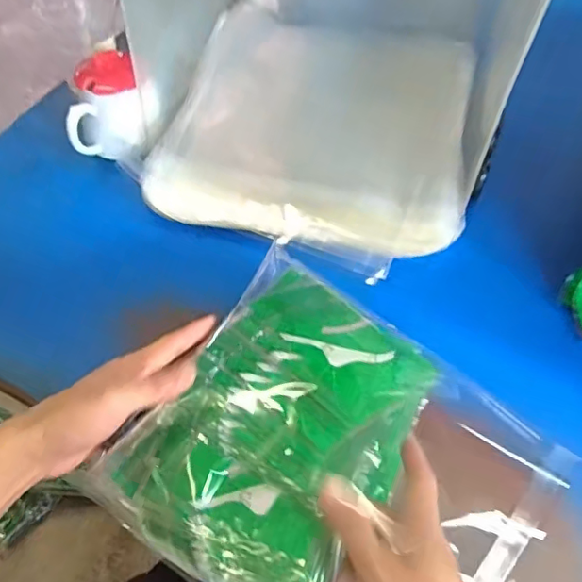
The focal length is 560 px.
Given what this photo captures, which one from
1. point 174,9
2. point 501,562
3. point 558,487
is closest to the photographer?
point 501,562

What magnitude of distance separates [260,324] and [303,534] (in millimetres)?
168

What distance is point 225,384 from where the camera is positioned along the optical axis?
1.350ft

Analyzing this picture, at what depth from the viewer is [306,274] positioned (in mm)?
521

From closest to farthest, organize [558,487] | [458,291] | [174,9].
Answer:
[558,487], [458,291], [174,9]

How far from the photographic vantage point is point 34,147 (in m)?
0.660

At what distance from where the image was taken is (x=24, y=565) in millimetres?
1028

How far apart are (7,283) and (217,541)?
0.381m

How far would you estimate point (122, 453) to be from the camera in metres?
0.400

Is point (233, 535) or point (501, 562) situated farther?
point (501, 562)

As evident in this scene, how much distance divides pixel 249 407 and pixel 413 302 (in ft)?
0.768

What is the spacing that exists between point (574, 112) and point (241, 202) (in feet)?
1.426

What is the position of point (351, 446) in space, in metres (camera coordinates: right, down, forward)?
(0.042, 0.111, 0.389)

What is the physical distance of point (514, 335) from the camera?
0.550 m

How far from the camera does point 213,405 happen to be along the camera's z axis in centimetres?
40.4

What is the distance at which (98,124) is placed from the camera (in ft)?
2.074

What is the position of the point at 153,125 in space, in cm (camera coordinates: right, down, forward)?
(-15.9, -18.6, 64.4)

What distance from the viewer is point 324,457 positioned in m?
0.374

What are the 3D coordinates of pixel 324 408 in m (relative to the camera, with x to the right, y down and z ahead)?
(0.022, 0.083, 0.386)

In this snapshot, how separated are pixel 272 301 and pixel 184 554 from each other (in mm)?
213

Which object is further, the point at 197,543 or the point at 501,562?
the point at 501,562

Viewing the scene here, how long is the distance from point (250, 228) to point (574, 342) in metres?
0.328

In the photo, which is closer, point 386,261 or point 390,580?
point 390,580
